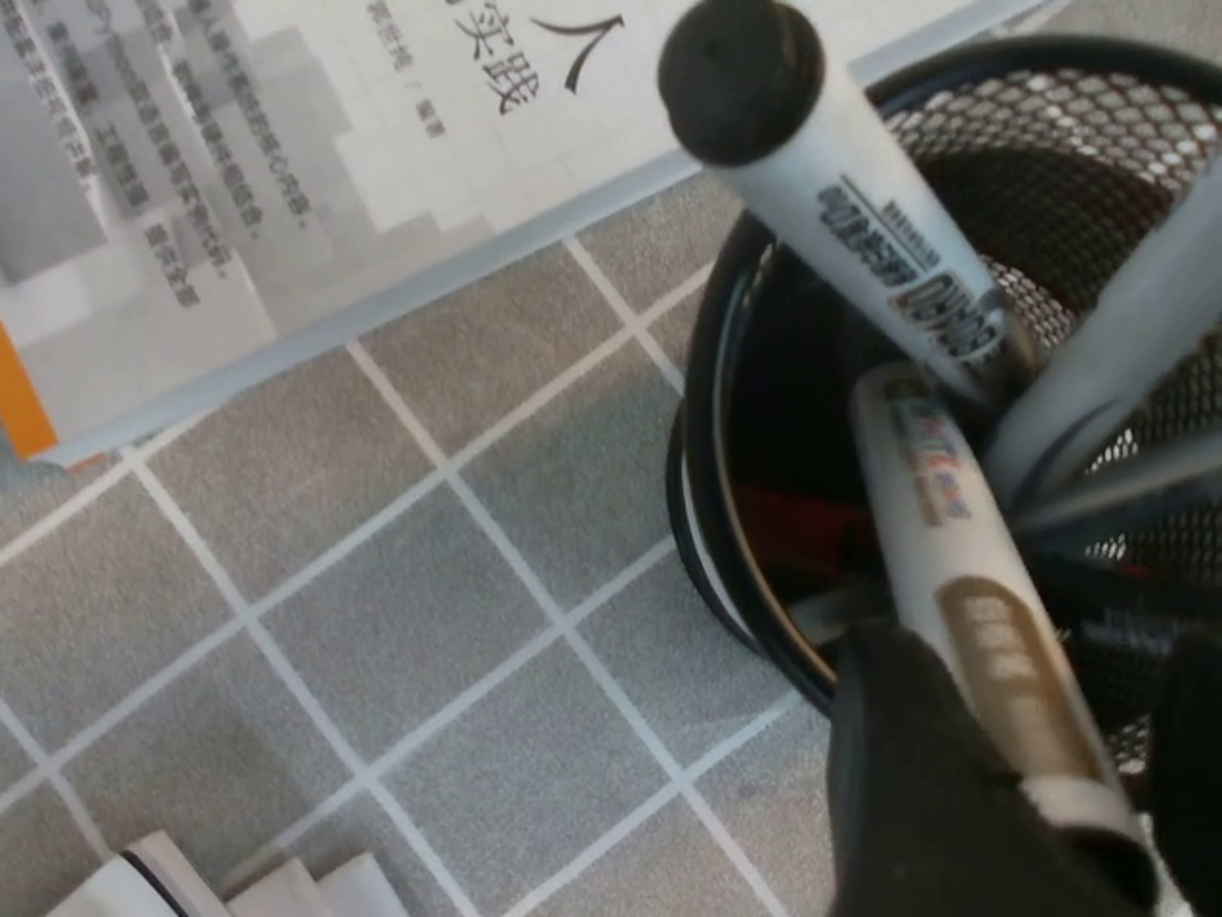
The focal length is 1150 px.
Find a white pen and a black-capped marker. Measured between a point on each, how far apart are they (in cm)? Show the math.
White pen: pixel (974, 612), depth ≈ 12.9 cm
Black-capped marker: pixel (841, 172), depth ≈ 11.3 cm
Difference in the image plane ≈ 4.8 cm
Depth difference = 12.9 − 11.3 = 1.6 cm
Straight-line distance = √(difference in the image plane² + depth difference²) = √(4.8² + 1.6²) = 5.1 cm
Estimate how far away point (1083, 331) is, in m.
0.15
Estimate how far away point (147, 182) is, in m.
0.21
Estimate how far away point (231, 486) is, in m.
0.23
